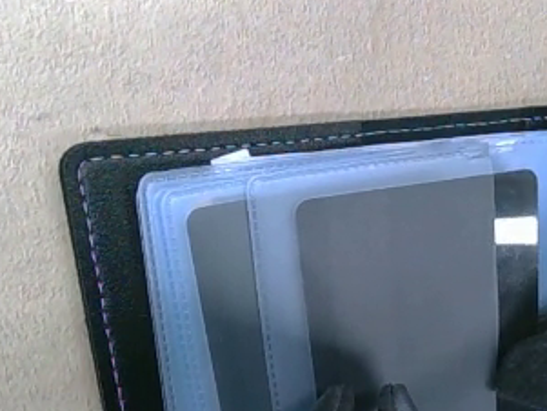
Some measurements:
* **the surface at <249, 95> camera range:** 15cm
* **the surface at <151, 28> ↔ the surface at <302, 331> distance:** 7cm
* **the surface at <151, 28> observed depth:** 14cm
* **the surface at <218, 13> depth from viewpoint:** 14cm
* **the surface at <537, 11> / the surface at <249, 95> distance:** 7cm
* **depth reading for the surface at <442, 71>:** 16cm
